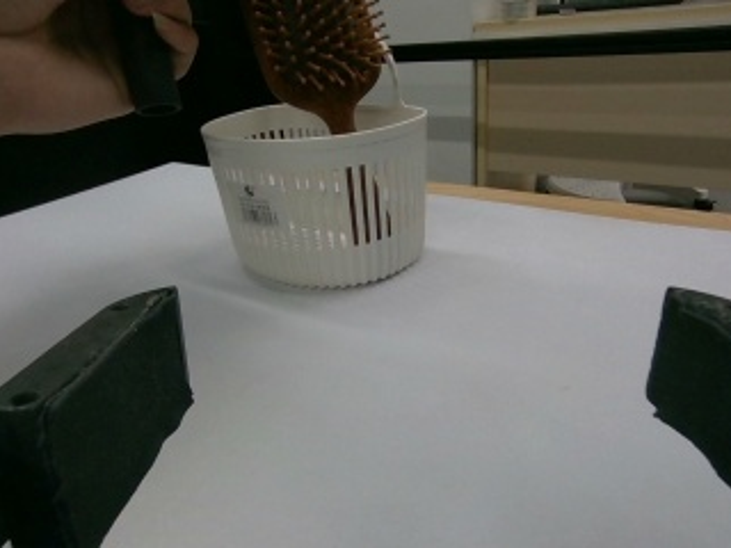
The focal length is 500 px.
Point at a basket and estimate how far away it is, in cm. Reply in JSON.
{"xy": [323, 192], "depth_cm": 29.5}
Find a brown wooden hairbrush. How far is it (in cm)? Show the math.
Pixel: (320, 49)
Edges: (261, 67), (380, 67)
Span in pixels = 380 - 261 = 119 px
Physical span ≈ 7.4 cm
Distance = focal length × physical span / span in pixels = 500 × 7.4 / 119 = 31.1 cm
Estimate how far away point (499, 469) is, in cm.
19.0
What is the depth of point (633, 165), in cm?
132.4
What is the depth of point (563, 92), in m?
1.33
